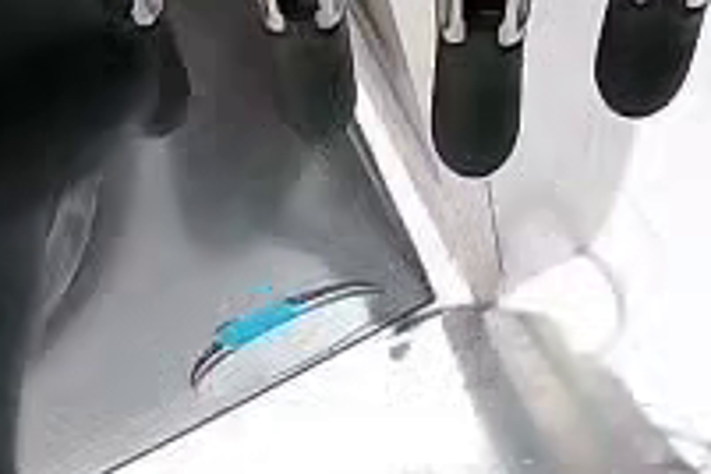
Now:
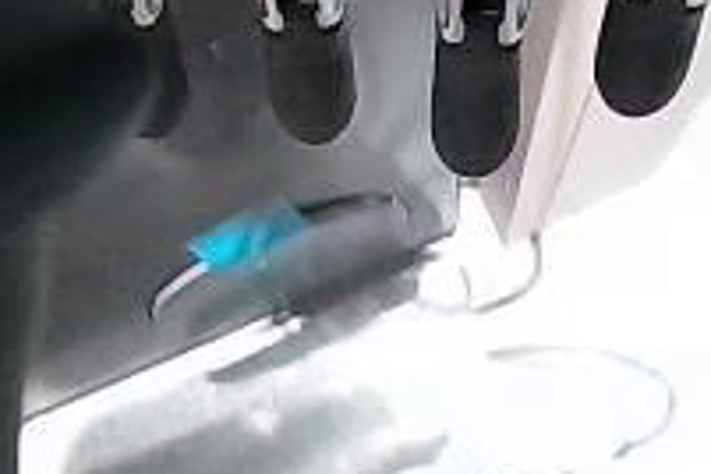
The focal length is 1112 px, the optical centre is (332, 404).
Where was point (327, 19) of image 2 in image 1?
on the gripper
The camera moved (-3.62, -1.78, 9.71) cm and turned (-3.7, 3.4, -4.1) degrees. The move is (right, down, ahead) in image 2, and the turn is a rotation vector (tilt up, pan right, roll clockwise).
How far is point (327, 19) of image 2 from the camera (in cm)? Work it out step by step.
In image 1: it moves with the camera, so can't triangulate
Estimated depth ≈ 16.7 cm
